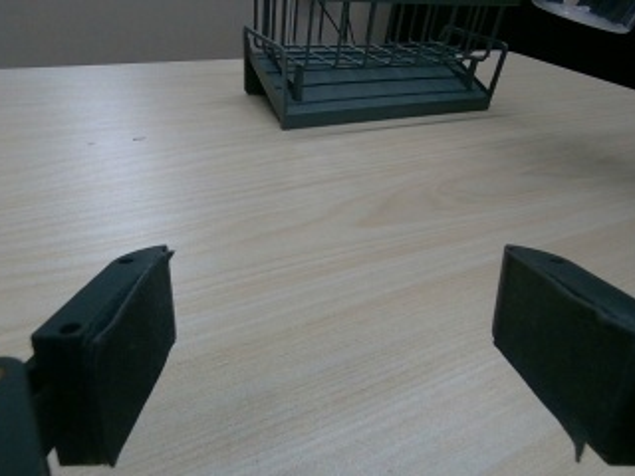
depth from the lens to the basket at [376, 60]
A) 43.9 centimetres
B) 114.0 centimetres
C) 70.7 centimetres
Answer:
A
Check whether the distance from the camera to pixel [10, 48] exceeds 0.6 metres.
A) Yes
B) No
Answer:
A
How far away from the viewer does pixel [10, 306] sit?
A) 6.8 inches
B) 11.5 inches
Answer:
A
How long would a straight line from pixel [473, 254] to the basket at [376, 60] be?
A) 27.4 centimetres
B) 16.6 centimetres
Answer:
A
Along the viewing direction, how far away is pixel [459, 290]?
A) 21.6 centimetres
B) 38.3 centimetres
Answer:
A
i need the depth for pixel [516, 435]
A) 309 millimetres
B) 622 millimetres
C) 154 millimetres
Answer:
C
